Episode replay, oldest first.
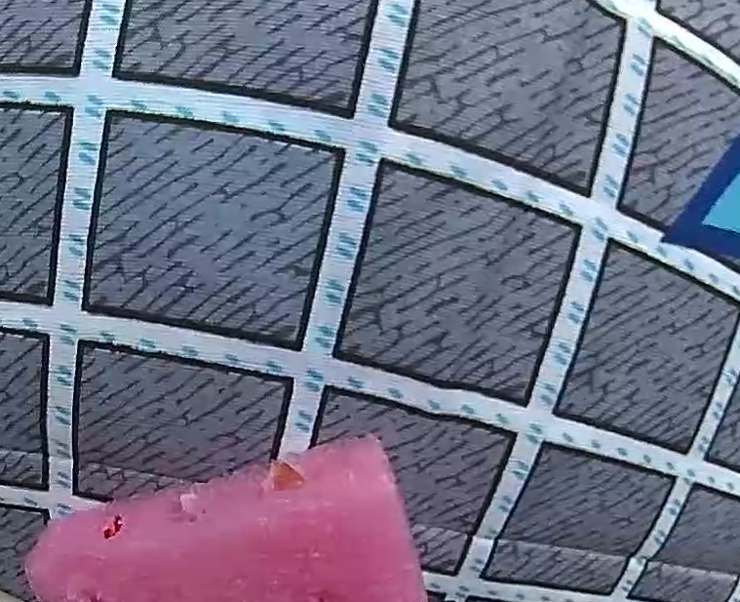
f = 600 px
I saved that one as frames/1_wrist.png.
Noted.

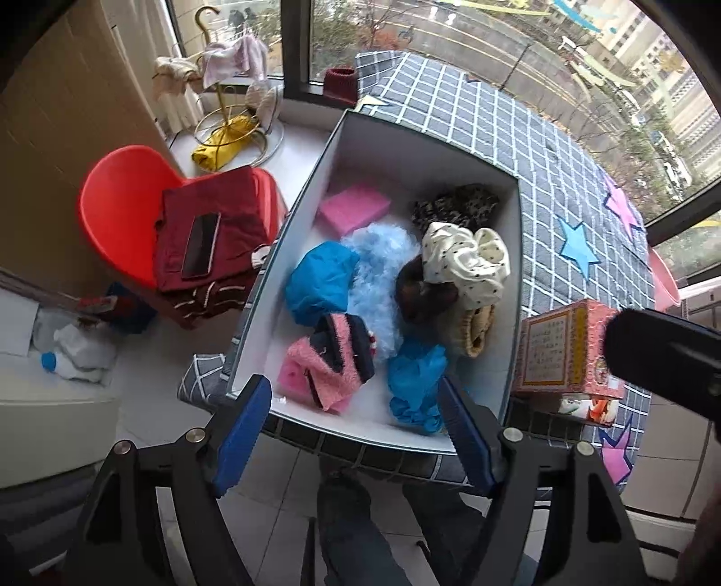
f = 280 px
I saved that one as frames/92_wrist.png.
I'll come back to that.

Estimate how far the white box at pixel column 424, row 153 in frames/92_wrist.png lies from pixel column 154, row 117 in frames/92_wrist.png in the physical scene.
127.3 cm
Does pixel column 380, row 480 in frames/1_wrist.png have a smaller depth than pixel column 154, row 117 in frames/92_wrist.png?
yes
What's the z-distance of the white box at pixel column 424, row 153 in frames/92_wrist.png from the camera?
26.2 cm
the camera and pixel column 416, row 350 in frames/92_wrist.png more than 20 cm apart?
yes
